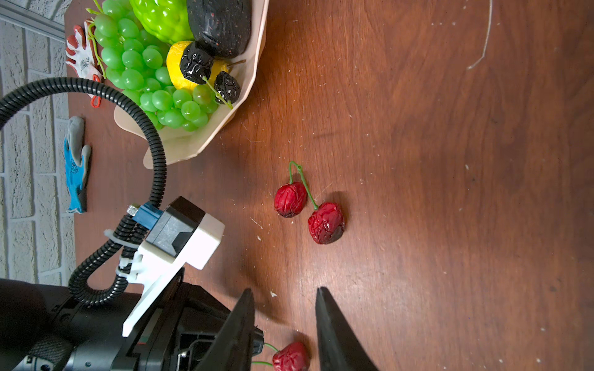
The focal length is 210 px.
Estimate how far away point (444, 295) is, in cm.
14.2
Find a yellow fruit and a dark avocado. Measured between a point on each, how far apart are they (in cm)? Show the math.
Yellow fruit: pixel (184, 84), depth ≈ 21.3 cm
Dark avocado: pixel (219, 19), depth ≈ 17.6 cm
Gap across the image ≈ 5.9 cm
Depth gap = 21.3 - 17.6 = 3.7 cm
Distance = √(gap across the image² + depth gap²) = √(5.9² + 3.7²) = 7.0 cm
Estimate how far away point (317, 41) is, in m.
0.19
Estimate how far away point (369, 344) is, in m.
0.17
